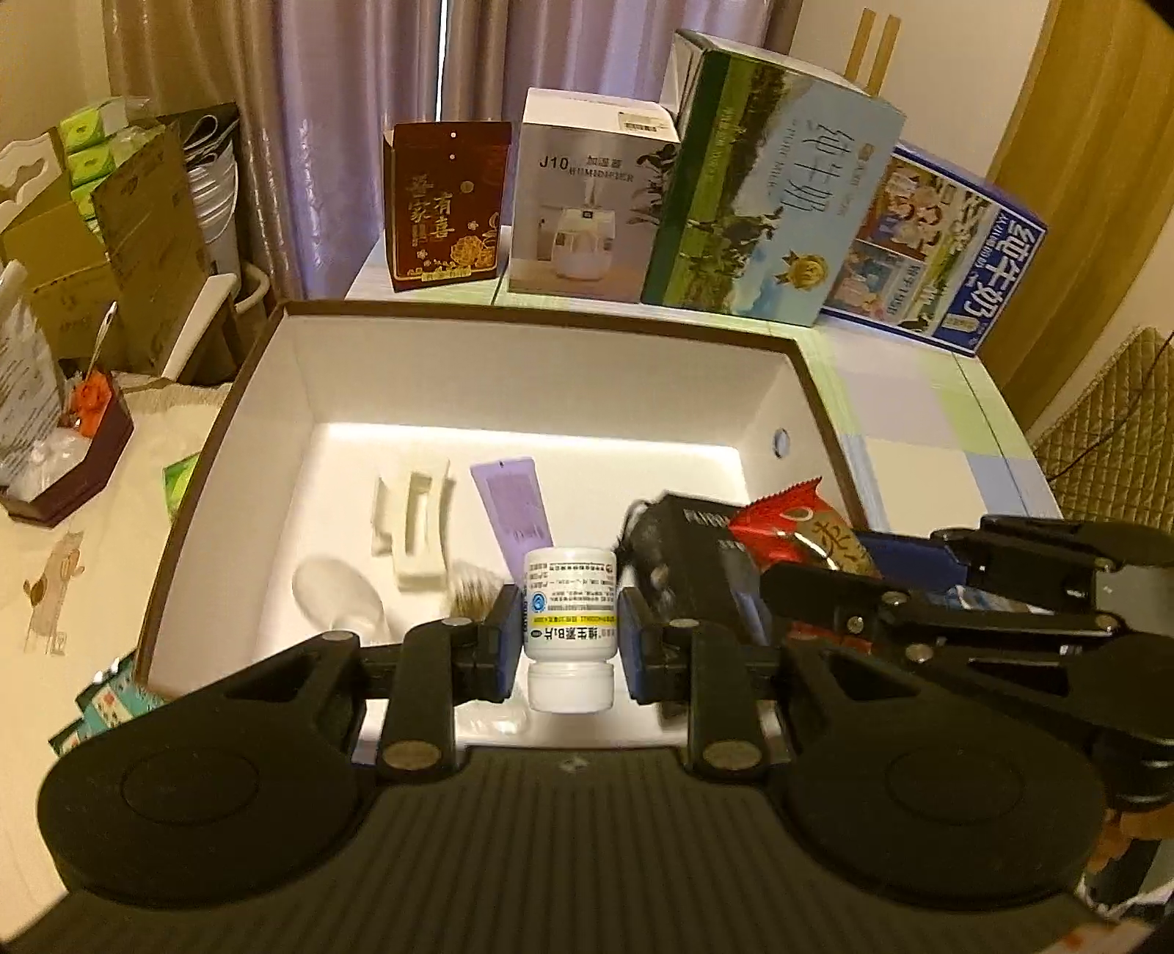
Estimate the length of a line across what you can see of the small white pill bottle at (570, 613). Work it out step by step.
Real span ≈ 4.4 cm
Edges: (569, 547), (572, 714)
Span in pixels = √((572 − 569)² + (714 − 547)²) = 167 px
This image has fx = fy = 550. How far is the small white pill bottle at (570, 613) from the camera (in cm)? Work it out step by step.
Depth = focal length × real span ÷ span in pixels = 550 × 4.4 ÷ 167 = 14.5 cm
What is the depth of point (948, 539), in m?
0.15
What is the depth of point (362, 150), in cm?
118.9
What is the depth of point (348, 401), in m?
0.37
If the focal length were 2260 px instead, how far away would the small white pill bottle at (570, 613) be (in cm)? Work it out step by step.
Depth = focal length × real span ÷ span in pixels = 2260 × 4.4 ÷ 167 = 59.5 cm
